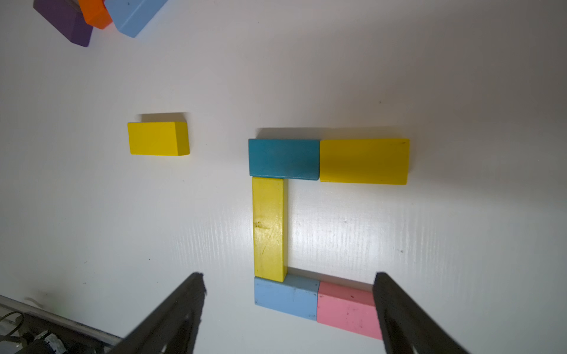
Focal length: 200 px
- Report the point-to-point distance between the light blue block at x=290, y=296 and the purple block at x=62, y=12. [cm] Number only.
= 33.8
- How much does the light blue block at x=290, y=296 measure along its longest side (cm)? Number only.
= 5.8
- Who is nearer to the camera, the light blue block at x=290, y=296 or the yellow block at x=369, y=160?
= yellow block
- Which of the purple block at x=62, y=12 and the pink block at x=345, y=305 is at the greater distance from the camera?
= purple block
